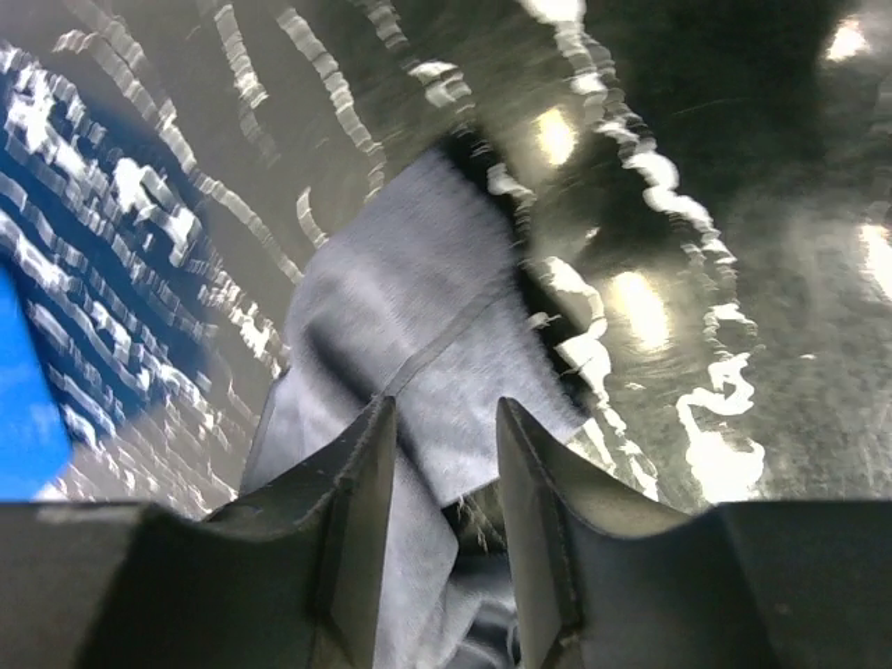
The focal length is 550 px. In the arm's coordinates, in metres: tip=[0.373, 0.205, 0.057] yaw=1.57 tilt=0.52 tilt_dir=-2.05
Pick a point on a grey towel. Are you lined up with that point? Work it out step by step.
Grey towel: at (435, 230)
Going straight down, the gripper lands at: (493, 345)
Gap right in the picture: about -0.022 m
Gap up in the picture: about 0.033 m
Picture right, in the arm's axes = (cos(yaw), sin(yaw)) = (cos(1.57), sin(1.57)) = (0.001, 1.000)
Picture up, in the arm's axes = (-sin(yaw), cos(yaw)) = (-1.000, 0.001)
Move = gap right * picture right + gap up * picture up = -0.022 * (0.001, 1.000) + 0.033 * (-1.000, 0.001) = (-0.033, -0.022) m
New position = tip + move = (0.373, 0.205) + (-0.033, -0.022) = (0.340, 0.183) m
Length of the move = sqrt((-0.033)^2 + (-0.022)^2) = 0.040 m
Lined up (within 0.02 m)? 0.040 >= 0.02, so no
